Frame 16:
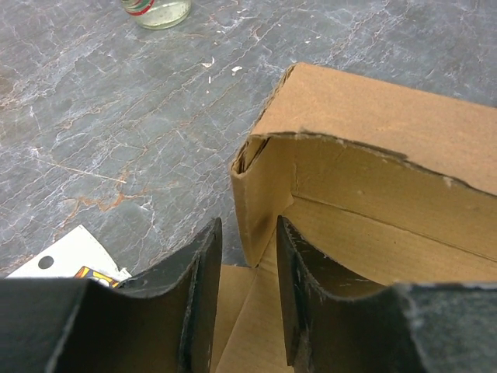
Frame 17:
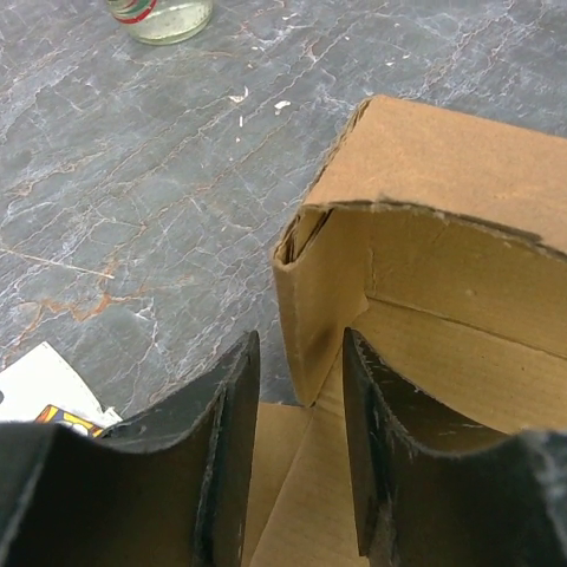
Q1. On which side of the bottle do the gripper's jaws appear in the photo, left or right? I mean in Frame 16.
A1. Right.

